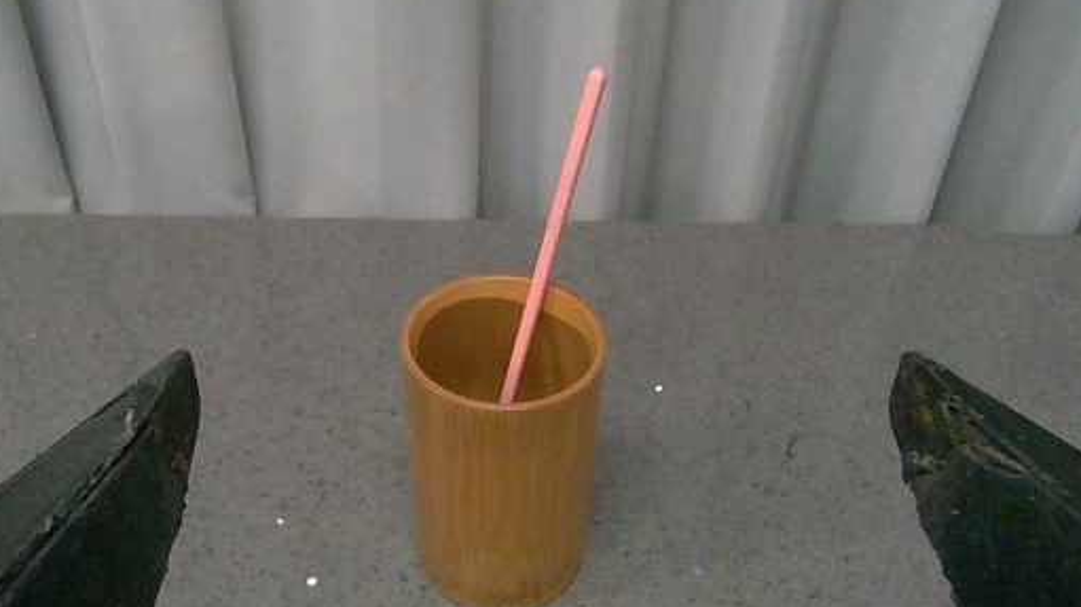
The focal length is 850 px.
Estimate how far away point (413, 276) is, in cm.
58.7
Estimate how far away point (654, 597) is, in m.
0.380
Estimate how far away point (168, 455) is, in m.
0.089
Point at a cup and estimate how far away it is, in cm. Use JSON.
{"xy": [498, 470], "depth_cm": 32.3}
